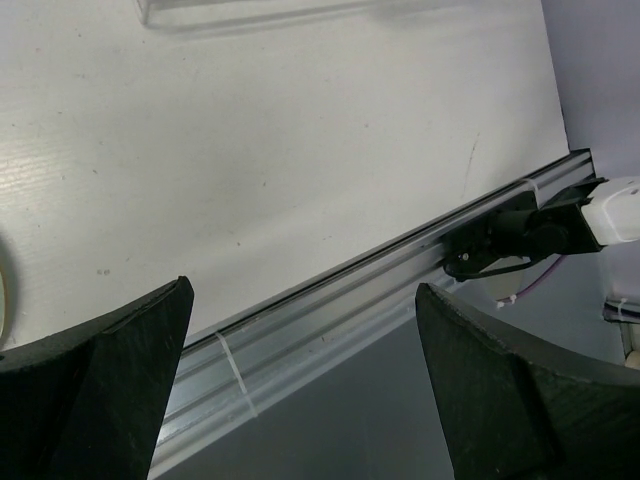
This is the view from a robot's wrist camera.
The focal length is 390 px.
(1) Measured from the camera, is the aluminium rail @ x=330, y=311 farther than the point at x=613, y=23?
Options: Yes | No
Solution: No
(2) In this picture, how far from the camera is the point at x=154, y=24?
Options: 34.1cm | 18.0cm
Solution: 34.1cm
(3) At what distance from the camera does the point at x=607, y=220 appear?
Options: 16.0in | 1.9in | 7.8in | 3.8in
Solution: 16.0in
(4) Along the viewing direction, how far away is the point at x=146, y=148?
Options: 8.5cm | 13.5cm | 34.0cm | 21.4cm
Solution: 34.0cm
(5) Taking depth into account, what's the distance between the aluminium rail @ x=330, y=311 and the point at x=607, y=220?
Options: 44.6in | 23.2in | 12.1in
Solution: 12.1in
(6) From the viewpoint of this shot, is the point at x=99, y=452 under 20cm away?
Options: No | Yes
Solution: Yes
